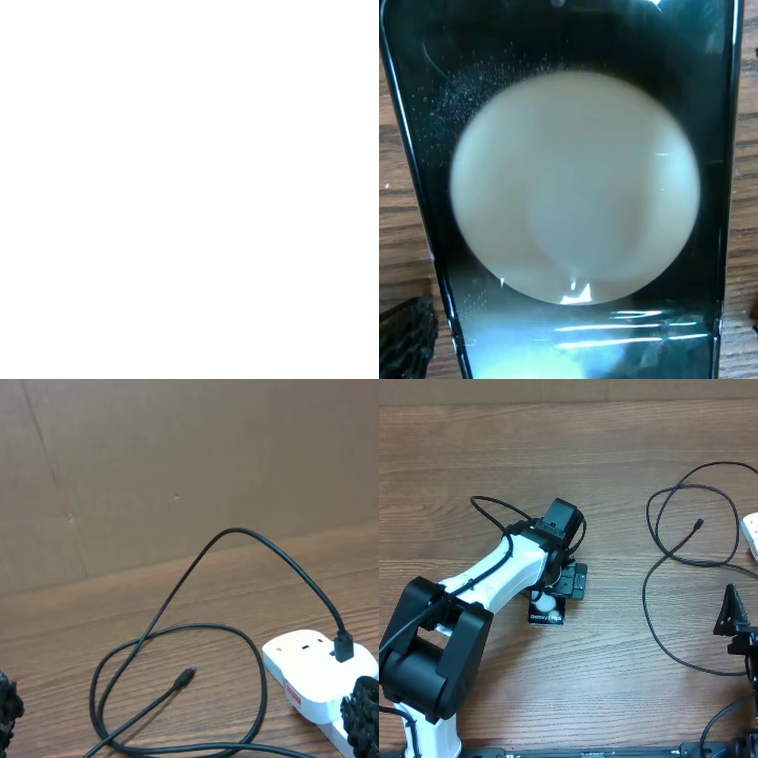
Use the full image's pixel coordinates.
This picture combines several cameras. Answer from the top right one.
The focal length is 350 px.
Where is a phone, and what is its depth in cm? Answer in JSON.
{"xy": [568, 349], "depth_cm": 9.6}
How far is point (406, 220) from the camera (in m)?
0.088
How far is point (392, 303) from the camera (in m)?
0.095
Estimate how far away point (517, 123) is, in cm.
7.5
